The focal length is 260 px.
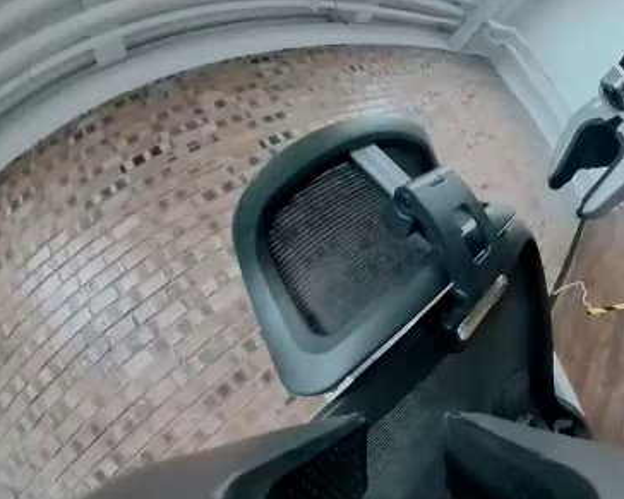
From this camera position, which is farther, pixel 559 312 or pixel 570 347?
pixel 559 312

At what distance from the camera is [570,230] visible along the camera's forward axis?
1737 mm

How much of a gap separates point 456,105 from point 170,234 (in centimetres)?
209.6

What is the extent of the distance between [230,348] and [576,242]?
3.023m

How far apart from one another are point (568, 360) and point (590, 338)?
0.204m

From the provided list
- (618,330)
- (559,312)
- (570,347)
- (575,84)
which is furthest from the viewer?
(575,84)

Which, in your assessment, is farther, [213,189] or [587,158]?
[213,189]

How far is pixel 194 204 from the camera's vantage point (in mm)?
1034

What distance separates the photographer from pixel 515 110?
2.144m

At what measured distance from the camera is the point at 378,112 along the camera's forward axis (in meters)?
1.451

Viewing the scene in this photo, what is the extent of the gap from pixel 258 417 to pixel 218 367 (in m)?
0.219

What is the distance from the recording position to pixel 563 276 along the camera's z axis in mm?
1450

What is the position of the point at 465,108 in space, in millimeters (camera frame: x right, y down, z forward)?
(1152, -1222, 1777)

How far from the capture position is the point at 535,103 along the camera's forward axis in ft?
7.109

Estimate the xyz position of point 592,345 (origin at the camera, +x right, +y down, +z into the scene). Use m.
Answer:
(1.460, 0.486, 0.771)

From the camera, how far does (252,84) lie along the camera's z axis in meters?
1.300

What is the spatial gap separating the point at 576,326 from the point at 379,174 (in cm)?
176.4

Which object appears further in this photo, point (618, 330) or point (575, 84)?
point (575, 84)

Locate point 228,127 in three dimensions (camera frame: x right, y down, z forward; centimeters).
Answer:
(-38.9, -53.8, 118.1)

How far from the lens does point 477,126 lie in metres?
1.744

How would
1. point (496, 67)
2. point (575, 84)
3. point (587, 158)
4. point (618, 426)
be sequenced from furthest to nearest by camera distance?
point (496, 67), point (575, 84), point (618, 426), point (587, 158)

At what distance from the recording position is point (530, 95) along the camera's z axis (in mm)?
2176

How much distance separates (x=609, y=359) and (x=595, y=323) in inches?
13.62
